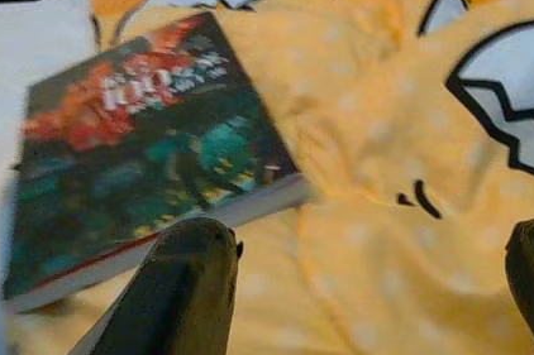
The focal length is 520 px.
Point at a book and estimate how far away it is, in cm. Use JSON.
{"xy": [137, 169], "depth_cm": 26.7}
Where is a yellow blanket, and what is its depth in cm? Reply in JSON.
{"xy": [465, 270], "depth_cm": 21.8}
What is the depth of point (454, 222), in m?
0.23
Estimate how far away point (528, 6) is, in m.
0.29
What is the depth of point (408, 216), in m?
0.23
